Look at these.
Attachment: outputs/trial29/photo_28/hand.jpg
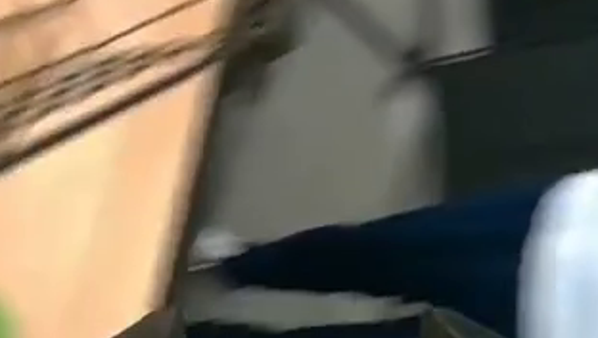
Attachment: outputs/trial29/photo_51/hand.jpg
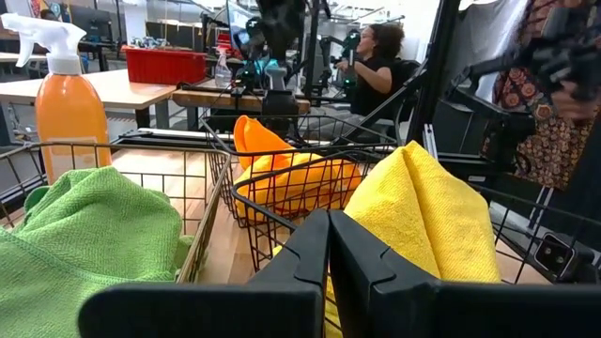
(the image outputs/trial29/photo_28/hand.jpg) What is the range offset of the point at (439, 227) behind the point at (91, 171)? The point at (439, 227) is 34.3cm farther back.
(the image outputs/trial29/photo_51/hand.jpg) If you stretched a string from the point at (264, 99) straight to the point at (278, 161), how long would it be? ~29.7cm
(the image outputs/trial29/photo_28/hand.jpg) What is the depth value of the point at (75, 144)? Its depth is about 34.7cm.
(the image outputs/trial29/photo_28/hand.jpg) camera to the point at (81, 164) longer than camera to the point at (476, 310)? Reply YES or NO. NO.
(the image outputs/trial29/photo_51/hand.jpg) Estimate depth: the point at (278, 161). About 47.3cm.
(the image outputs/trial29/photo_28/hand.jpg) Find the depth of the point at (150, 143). Its depth is about 39.0cm.
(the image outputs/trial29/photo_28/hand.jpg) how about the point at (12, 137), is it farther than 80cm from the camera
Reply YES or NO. NO.
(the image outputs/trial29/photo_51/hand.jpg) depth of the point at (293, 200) I'd say 47.2cm.
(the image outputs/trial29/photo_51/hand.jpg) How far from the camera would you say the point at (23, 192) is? 44.3cm.
